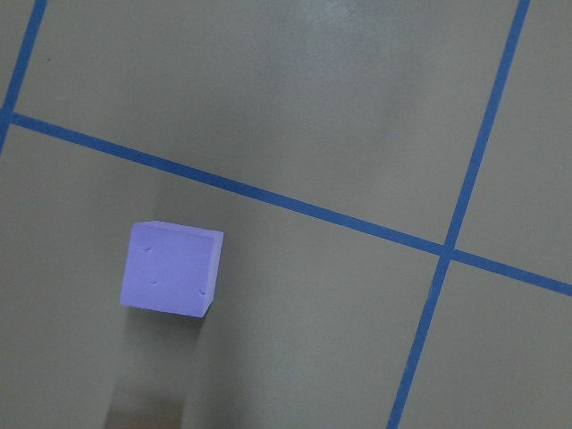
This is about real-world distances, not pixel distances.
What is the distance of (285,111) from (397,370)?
0.254 metres

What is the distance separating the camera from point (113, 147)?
36.1cm

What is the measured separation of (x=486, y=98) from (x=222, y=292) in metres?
0.293

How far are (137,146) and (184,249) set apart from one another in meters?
0.138

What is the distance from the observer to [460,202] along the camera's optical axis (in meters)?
0.371

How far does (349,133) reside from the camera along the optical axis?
14.46 inches

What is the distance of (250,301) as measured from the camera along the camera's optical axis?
1.205 ft

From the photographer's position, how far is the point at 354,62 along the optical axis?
366mm

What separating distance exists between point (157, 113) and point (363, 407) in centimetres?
32.2

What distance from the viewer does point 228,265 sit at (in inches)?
14.40

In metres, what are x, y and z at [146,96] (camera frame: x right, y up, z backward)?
(-0.123, 0.103, -0.362)

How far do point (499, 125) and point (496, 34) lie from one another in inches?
3.22

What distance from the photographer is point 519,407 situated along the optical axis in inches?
14.83

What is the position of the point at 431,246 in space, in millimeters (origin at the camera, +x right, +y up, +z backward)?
(131, -30, -371)

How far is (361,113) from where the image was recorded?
0.367 meters

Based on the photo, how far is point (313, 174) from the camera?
0.367m

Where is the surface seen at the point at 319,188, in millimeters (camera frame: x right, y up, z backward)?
(30, 22, -368)

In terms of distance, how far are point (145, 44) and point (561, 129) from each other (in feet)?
1.248
